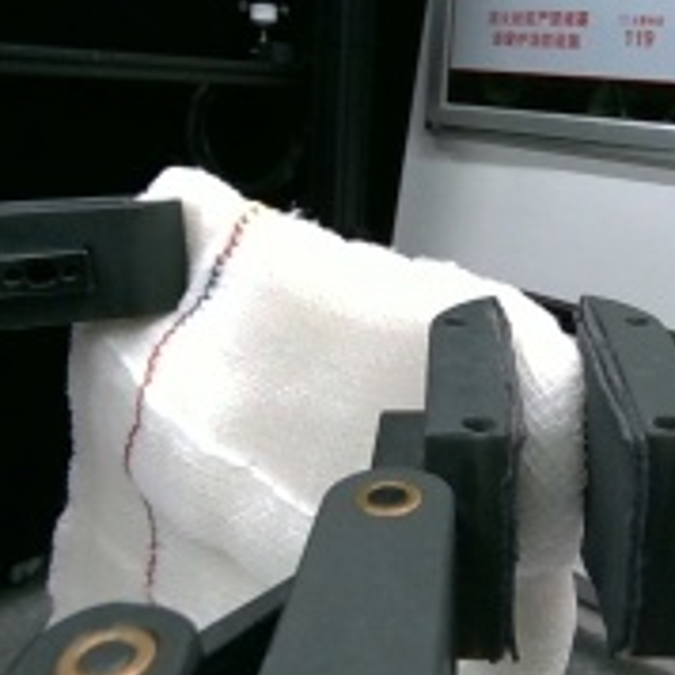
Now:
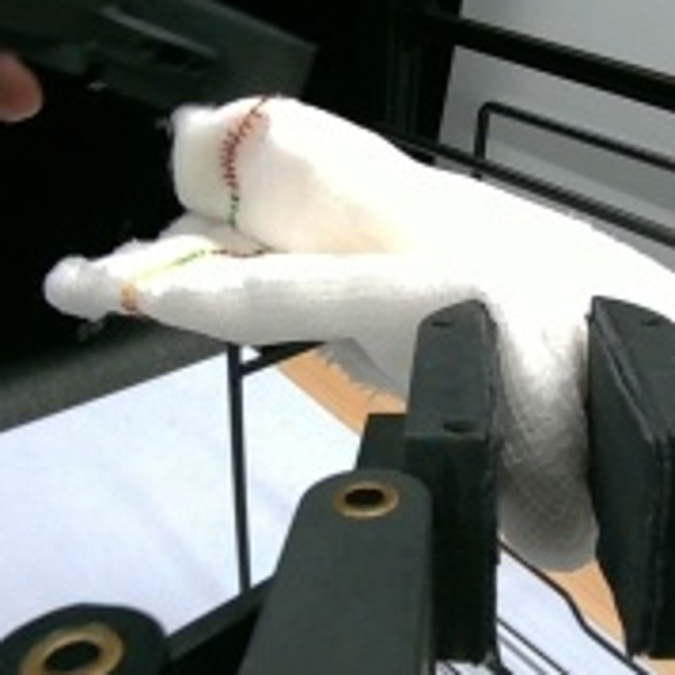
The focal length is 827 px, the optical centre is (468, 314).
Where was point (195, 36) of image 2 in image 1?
moved
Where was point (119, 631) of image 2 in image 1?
on the gripper
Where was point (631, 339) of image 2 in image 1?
on the gripper
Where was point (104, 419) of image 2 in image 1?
out of view
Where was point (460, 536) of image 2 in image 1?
on the gripper
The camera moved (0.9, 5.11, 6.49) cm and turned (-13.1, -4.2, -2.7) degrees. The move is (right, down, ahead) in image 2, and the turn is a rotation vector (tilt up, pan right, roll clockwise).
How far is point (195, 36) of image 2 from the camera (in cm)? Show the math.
In image 1: it moved, so can't triangulate
Estimated depth ≈ 16.6 cm
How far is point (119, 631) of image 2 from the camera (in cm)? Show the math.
In image 1: it moves with the camera, so can't triangulate
Estimated depth ≈ 5.5 cm
